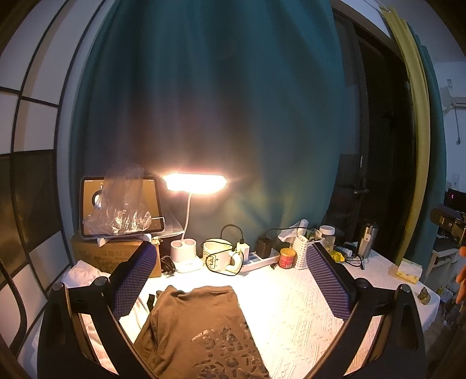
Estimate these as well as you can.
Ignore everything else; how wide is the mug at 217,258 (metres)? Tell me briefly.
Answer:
In reality, the mug at 217,258 is 0.126 m wide.
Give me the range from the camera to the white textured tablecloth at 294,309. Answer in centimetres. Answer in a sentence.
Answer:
Along the camera's viewing axis, the white textured tablecloth at 294,309 is 39.2 cm out.
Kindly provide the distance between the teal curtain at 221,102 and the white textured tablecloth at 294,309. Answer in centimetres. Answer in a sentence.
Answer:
The estimated distance from the white textured tablecloth at 294,309 to the teal curtain at 221,102 is 62.5 cm.
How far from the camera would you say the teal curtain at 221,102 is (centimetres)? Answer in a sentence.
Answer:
Along the camera's viewing axis, the teal curtain at 221,102 is 48.8 cm out.
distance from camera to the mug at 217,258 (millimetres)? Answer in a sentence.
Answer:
The distance between the lens and the mug at 217,258 is 549 mm.
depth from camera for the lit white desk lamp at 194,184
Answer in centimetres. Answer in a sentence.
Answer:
Measured from the camera, the lit white desk lamp at 194,184 is 44.7 cm away.
